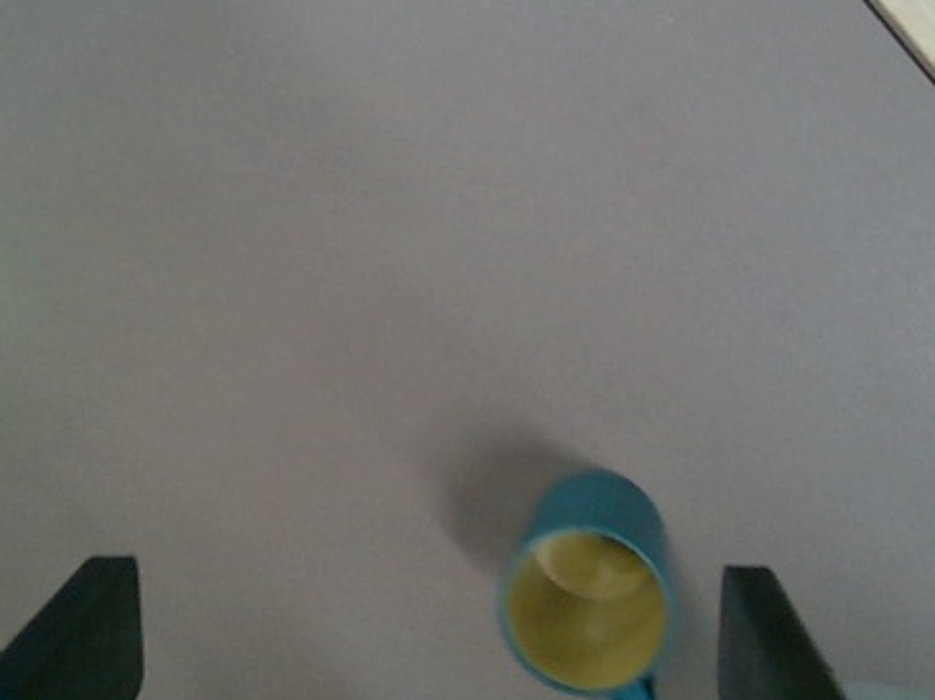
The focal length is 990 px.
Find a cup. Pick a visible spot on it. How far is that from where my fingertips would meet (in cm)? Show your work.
Where the fingertips would meet: pixel (432, 618), depth ≈ 16.4 cm
Cup: pixel (584, 602), depth ≈ 52.2 cm
Ahead = object depth - fingertip depth = 52.2 - 16.4 = 35.8 cm
Right of the fingertips ≈ 5.8 cm
Down from the fingertips ≈ 12.7 cm
Total distance = sqrt(ahead^2 + right^2 + down^2) = sqrt(35.8^2 + 5.8^2 + 12.7^2) = 38.4 cm
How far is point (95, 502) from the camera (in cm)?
60.0
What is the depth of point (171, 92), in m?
0.57
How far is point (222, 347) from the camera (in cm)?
57.9
